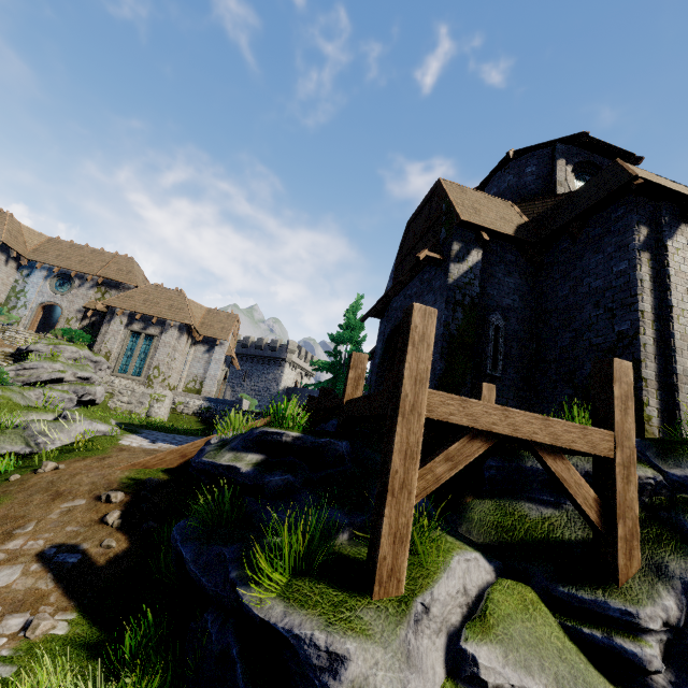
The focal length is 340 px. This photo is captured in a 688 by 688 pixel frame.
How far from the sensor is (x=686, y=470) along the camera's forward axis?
4891 mm

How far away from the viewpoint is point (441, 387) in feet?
29.5

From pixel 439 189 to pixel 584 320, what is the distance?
22.1 ft

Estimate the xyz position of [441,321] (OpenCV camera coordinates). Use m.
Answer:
(2.70, -0.61, 9.56)

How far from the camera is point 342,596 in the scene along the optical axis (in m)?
3.49

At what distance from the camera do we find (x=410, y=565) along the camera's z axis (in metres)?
3.94

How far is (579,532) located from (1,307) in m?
36.9

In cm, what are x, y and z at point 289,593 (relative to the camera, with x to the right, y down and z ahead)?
(-56, 259, 356)

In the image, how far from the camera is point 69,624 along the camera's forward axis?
4680 millimetres

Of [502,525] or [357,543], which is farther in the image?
[502,525]

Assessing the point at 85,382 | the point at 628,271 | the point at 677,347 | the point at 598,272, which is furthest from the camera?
the point at 85,382

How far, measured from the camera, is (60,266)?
29.5m

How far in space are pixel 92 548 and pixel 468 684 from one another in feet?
19.9

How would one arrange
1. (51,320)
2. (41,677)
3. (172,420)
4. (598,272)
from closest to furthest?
1. (41,677)
2. (598,272)
3. (172,420)
4. (51,320)

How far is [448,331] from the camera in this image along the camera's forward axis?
9406mm

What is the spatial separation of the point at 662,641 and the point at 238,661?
14.9 feet

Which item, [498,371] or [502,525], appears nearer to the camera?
[502,525]

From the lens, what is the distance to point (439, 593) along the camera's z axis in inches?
144

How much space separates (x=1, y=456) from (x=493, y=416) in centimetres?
1239

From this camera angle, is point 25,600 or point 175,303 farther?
point 175,303

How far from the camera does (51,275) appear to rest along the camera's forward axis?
96.8ft

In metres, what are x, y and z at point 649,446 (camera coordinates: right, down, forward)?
(4.86, 1.63, 5.46)

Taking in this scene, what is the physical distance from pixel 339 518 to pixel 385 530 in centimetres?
113
